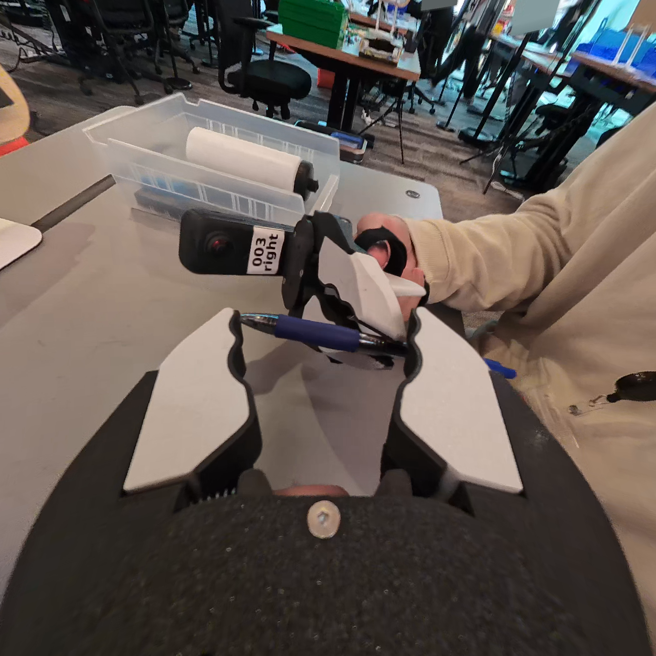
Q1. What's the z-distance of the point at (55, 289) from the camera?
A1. 0.31 meters

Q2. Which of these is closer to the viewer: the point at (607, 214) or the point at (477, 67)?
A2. The point at (607, 214)

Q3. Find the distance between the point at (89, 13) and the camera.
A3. 1.86 meters

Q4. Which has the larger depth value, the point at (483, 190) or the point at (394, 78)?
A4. The point at (483, 190)

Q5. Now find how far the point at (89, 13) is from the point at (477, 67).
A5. 4.29 meters

